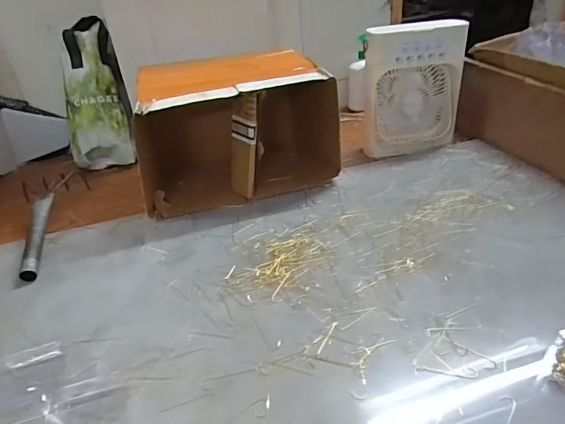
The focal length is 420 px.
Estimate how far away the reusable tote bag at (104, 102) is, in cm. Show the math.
Edges: (88, 16), (105, 168)
Actual size ≈ 33.6 cm
Size in the image = √((105 − 88)² + (168 − 16)²) = 153 px
Depth = focal length × actual size / size in the image = 420 × 33.6 / 153 = 92.2 cm
